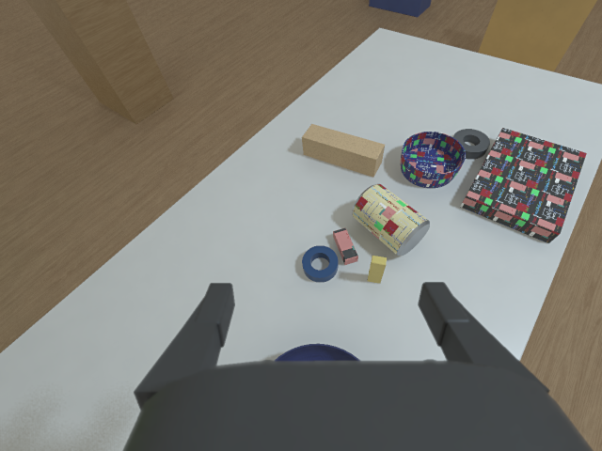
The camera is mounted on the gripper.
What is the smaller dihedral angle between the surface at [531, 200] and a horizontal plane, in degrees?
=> 0°
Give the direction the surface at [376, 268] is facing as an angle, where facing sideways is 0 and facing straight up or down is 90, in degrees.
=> 1°
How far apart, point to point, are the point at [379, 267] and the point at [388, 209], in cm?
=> 9.6 centimetres
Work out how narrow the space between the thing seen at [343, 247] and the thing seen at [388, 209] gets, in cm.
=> 2.3 centimetres
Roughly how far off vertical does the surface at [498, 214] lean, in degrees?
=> 1°
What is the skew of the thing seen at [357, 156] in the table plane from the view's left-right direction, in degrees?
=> 29°
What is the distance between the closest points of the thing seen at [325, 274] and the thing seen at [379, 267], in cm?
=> 5.0 centimetres
